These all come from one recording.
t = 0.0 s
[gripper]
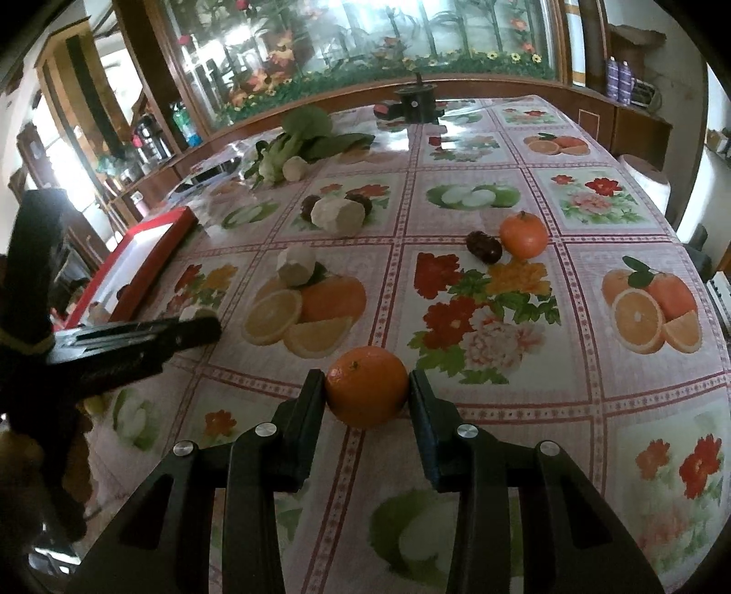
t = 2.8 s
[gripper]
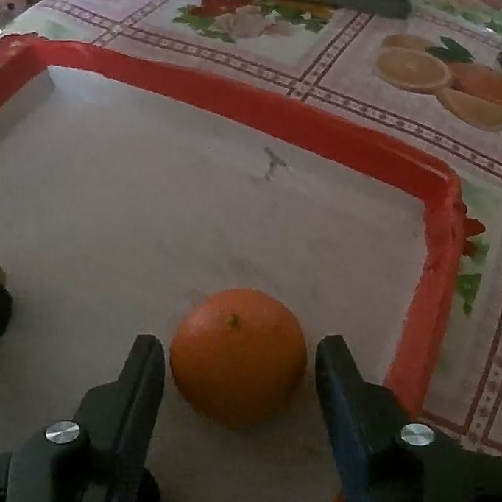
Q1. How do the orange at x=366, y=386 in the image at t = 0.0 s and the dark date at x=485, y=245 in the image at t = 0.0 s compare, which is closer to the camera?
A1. the orange

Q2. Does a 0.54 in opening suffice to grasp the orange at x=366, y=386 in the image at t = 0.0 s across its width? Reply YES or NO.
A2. NO

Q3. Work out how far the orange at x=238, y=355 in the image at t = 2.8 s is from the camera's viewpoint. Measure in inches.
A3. roughly 4.1 in

